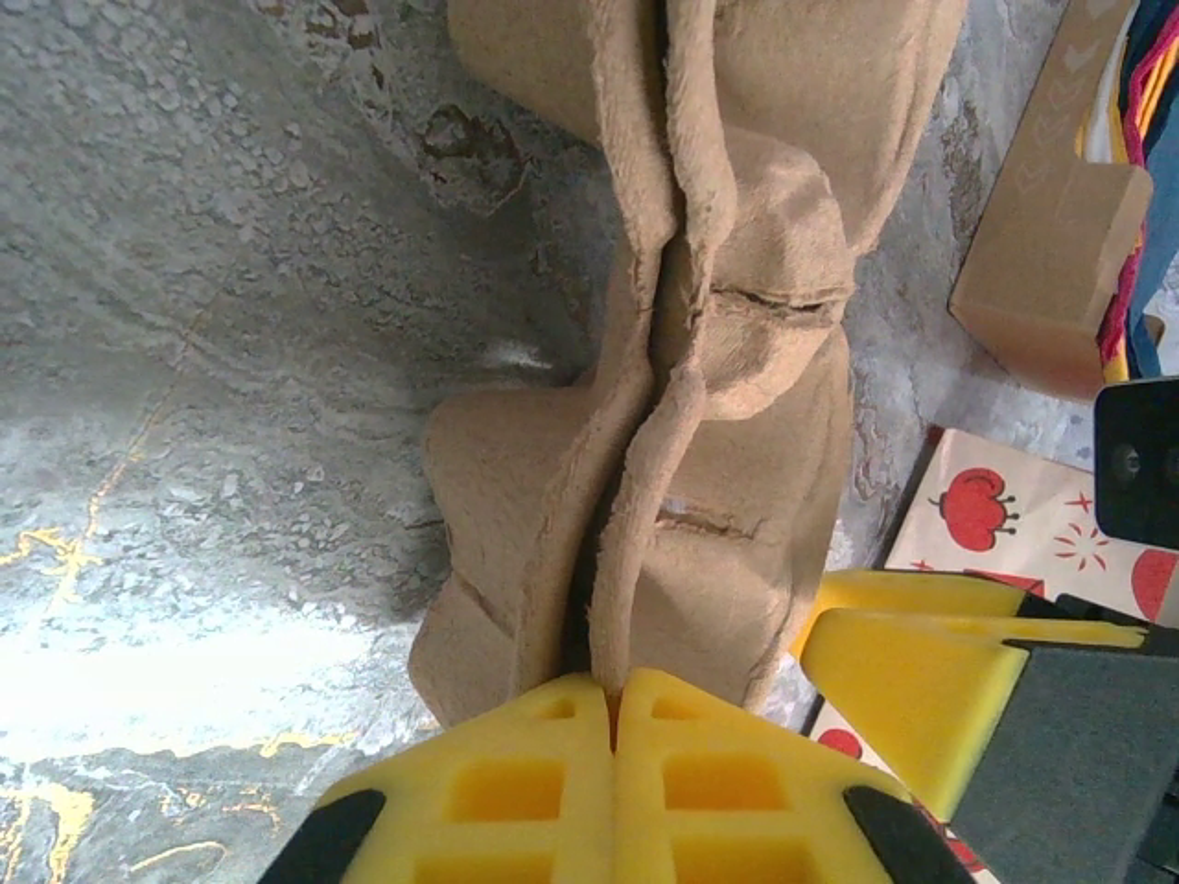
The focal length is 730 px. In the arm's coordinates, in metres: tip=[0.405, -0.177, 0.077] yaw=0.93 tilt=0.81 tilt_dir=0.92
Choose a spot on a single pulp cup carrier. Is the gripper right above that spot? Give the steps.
Single pulp cup carrier: pixel (737, 369)
Where the gripper would land: (486, 624)
Gap right in the picture ≈ 0.025 m
Gap up in the picture ≈ 0.040 m
Picture right, in the arm's axes = (cos(yaw), sin(yaw)) = (cos(0.93), sin(0.93)) = (0.598, 0.802)
Picture up, in the arm's axes = (-sin(yaw), cos(yaw)) = (-0.802, 0.598)
Move = gap right · picture right + gap up · picture up = 0.025 · (0.598, 0.802) + 0.040 · (-0.802, 0.598) = (-0.017, 0.044) m
Target = tip + move = (0.405, -0.177) + (-0.017, 0.044) = (0.388, -0.133) m
Distance to move = √((-0.017)² + 0.044²) = 0.047 m
Lined up (within 0.02 m)? 0.047 ≥ 0.02, so no
